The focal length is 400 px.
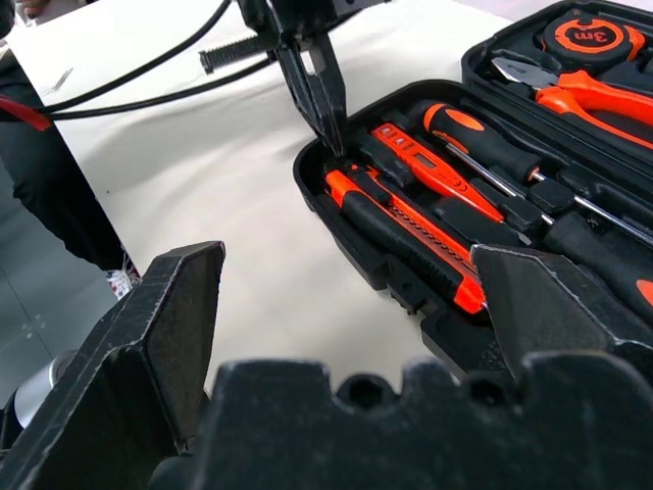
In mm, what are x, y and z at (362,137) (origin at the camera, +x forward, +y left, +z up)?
(269, -29, 68)

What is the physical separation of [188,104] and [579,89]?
29.7 centimetres

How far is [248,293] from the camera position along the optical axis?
0.238 metres

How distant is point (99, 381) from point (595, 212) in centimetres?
23.4

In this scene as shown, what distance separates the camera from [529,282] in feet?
0.259

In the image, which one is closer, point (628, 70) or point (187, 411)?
point (187, 411)

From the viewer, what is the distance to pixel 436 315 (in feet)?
0.625

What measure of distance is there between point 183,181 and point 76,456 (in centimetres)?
26.6

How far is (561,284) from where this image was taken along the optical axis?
0.071m

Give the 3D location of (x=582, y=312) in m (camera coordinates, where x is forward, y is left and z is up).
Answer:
(0.066, -0.043, -0.012)

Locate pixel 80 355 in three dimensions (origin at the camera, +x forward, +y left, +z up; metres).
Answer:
(0.060, 0.036, -0.017)

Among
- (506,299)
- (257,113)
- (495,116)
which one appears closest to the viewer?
(506,299)

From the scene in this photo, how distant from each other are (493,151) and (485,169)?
0.014 meters

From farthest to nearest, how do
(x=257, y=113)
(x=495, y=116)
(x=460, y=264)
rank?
(x=257, y=113) > (x=495, y=116) > (x=460, y=264)

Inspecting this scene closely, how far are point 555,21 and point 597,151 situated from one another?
5.55 inches

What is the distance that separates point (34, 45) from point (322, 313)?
0.526m

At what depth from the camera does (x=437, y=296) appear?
196 mm

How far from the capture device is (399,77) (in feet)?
1.092

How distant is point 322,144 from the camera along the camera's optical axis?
262mm

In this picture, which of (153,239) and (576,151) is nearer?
(576,151)

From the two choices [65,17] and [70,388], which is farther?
[65,17]

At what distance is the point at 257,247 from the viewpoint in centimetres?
25.7

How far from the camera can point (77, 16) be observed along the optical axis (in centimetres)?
53.3
